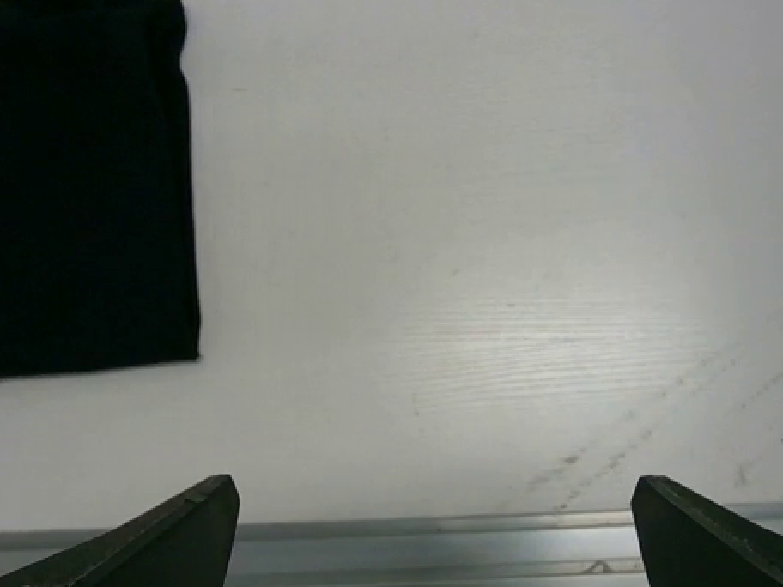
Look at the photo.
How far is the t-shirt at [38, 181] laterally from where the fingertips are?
9.7 inches left, roughly.
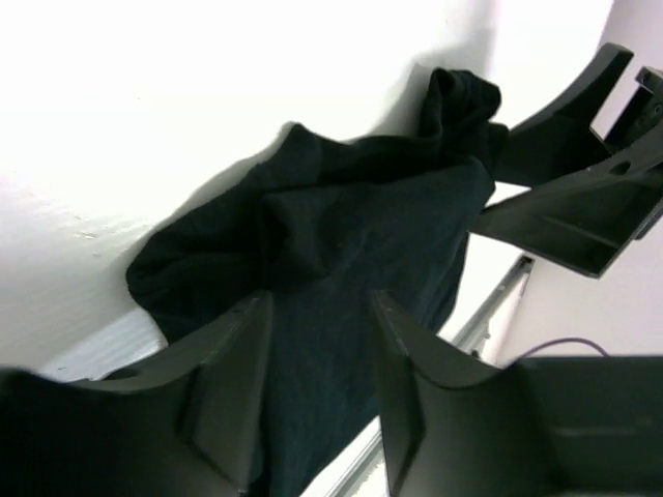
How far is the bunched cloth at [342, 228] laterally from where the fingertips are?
0.4 inches right, roughly.
